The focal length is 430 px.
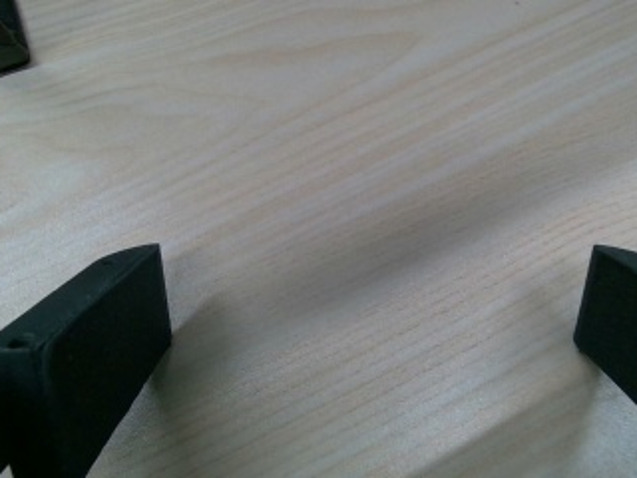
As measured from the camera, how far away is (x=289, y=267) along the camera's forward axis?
0.146 meters

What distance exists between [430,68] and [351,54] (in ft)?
0.112

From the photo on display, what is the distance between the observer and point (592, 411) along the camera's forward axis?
0.401 ft

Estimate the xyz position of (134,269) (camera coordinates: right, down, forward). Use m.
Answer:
(-0.037, 0.006, 0.089)

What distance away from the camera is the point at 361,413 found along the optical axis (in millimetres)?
125

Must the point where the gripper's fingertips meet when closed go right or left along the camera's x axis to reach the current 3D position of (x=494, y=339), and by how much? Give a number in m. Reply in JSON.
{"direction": "right", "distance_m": 0.041}

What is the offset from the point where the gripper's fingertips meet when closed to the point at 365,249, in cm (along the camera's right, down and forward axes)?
(0.2, -0.3, 3.6)

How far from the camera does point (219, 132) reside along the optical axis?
0.565 ft

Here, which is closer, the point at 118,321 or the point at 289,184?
the point at 118,321

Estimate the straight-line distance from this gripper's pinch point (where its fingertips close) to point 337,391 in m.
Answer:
0.043

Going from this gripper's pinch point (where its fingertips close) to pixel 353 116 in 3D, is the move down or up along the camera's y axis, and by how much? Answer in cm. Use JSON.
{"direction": "up", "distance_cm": 5.6}

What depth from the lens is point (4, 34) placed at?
0.607ft

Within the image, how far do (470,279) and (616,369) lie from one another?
2.21 inches

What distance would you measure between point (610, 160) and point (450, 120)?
0.200ft

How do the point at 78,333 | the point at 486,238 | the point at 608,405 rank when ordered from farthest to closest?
the point at 486,238 > the point at 608,405 > the point at 78,333

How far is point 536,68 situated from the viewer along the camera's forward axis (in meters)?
0.176

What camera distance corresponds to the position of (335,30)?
18.9 centimetres

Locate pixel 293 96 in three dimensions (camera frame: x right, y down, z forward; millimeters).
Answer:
(-10, -59, 179)

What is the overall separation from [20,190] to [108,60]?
6.8 cm

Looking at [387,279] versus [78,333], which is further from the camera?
[387,279]

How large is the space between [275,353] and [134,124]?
0.364ft

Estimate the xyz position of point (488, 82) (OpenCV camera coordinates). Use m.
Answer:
(0.070, -0.064, 0.173)

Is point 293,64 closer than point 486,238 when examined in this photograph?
No

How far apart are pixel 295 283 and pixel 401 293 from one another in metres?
0.035

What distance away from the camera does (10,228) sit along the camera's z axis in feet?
0.518

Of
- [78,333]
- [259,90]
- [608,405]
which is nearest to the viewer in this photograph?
[78,333]

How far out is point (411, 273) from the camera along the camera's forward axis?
0.470ft
